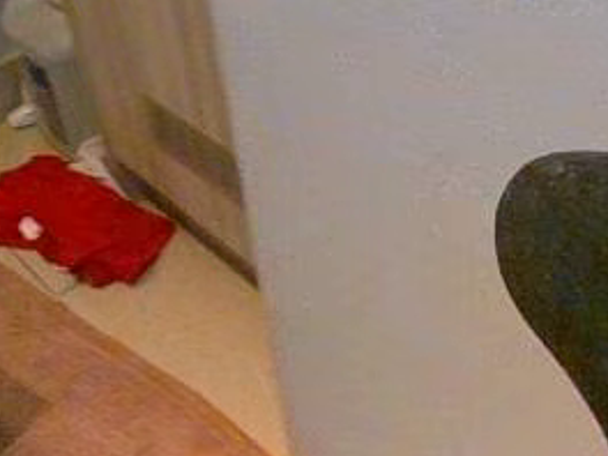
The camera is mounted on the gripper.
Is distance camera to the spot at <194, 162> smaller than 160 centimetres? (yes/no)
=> Yes
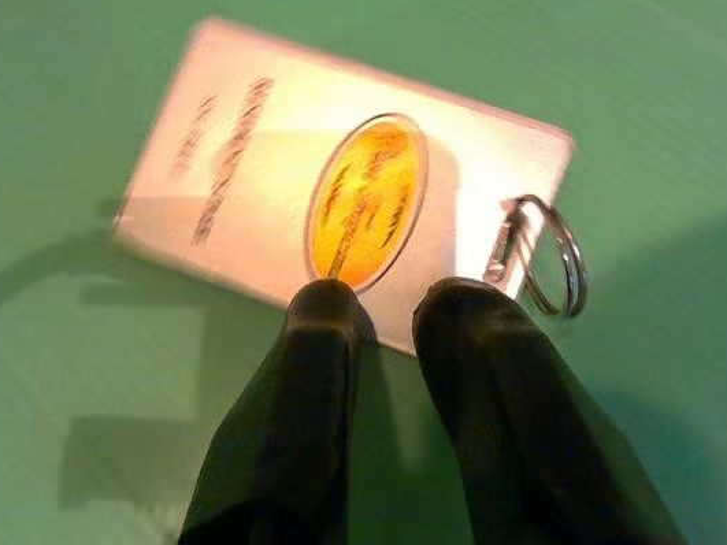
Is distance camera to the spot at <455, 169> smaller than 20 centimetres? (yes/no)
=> Yes
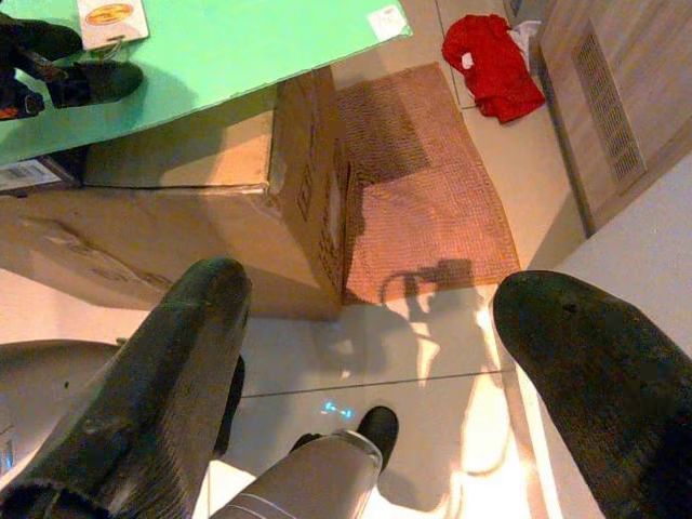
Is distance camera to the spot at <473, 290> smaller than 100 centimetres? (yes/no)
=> Yes
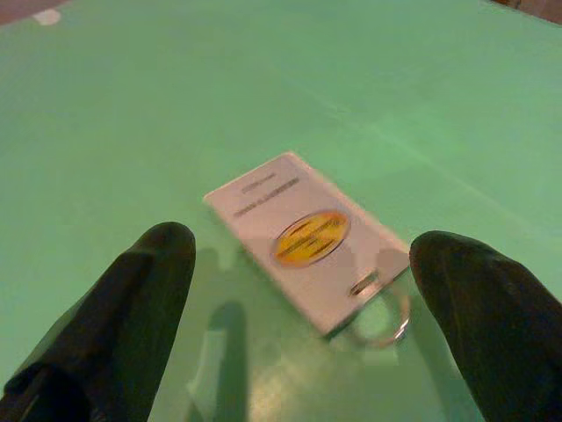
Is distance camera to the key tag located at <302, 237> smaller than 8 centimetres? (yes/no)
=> No
